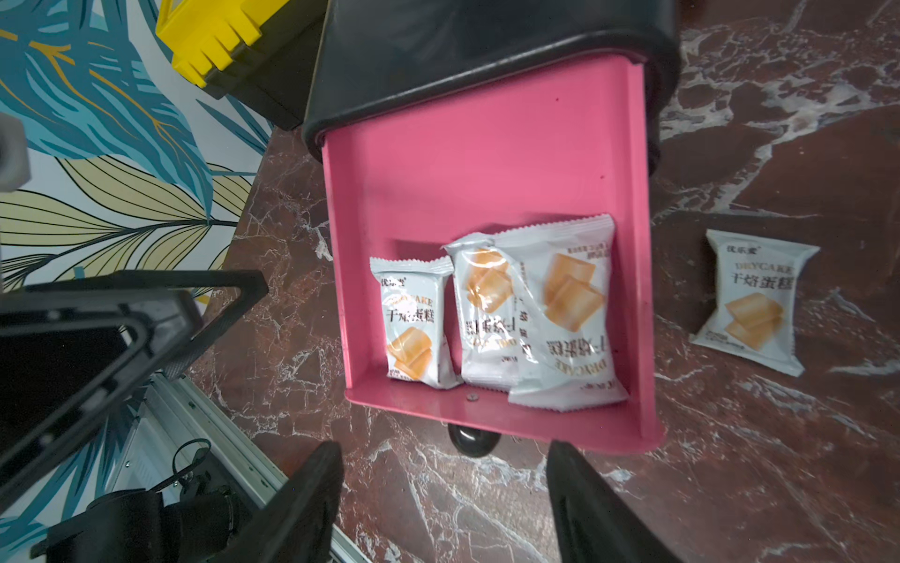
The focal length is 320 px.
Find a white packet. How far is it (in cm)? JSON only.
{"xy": [748, 329], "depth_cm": 19.6}
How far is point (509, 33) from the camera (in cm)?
12.7
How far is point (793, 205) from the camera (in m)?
0.214
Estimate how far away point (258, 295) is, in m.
0.201
